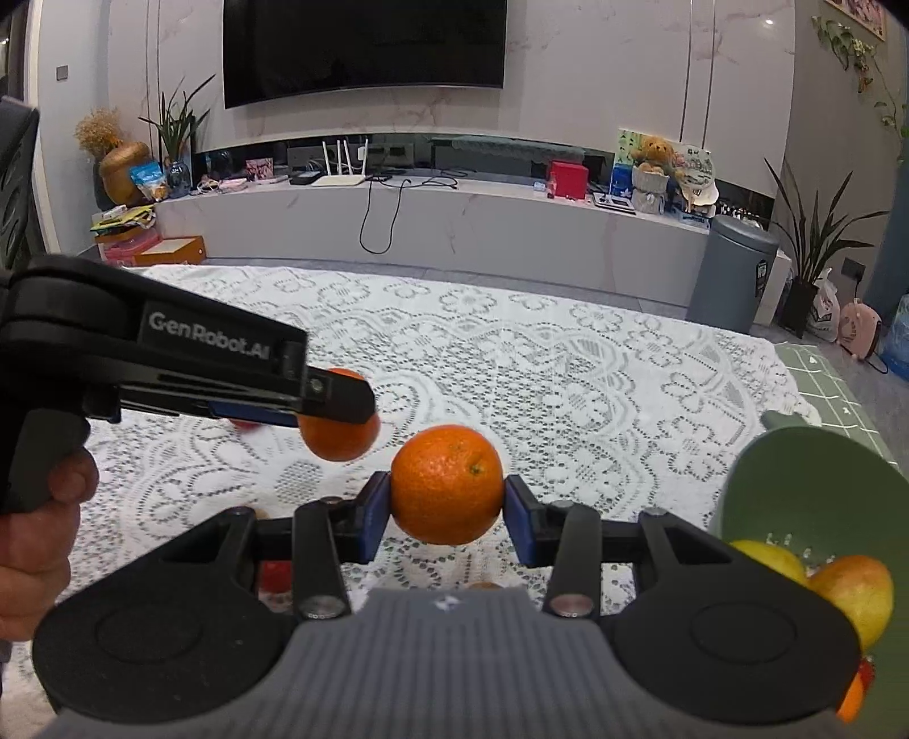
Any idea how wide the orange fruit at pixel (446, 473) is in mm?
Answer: 36mm
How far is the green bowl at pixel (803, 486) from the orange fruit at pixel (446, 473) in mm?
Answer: 221mm
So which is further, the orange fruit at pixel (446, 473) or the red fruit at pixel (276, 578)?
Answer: the red fruit
